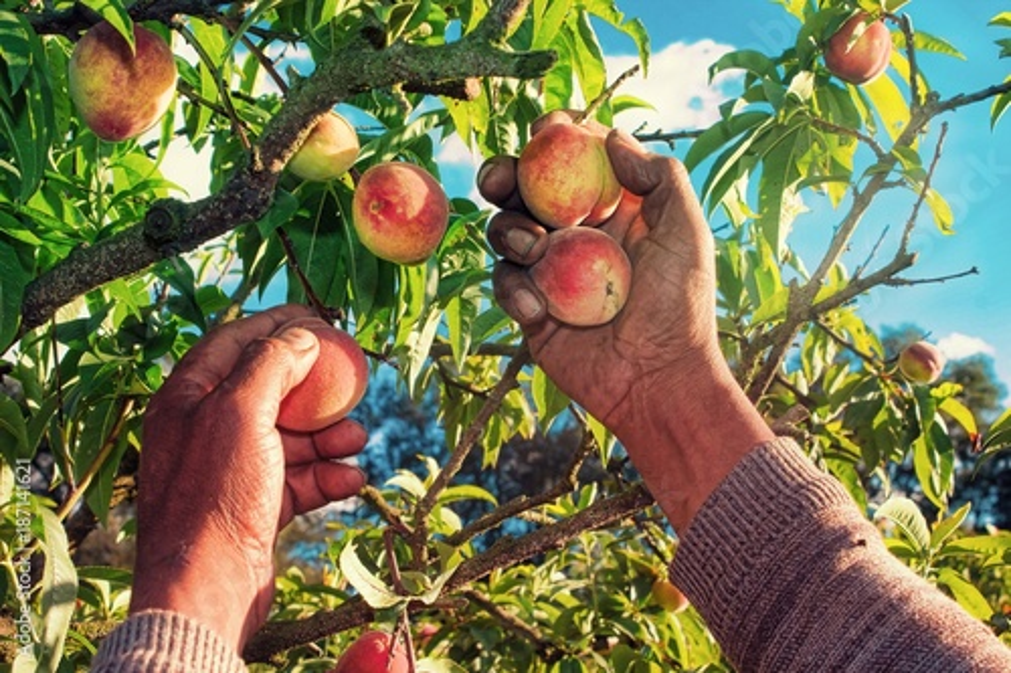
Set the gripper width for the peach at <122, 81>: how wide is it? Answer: About 69 mm.
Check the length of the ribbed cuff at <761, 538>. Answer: About 104 mm.
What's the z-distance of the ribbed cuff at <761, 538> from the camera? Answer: About 988 mm.
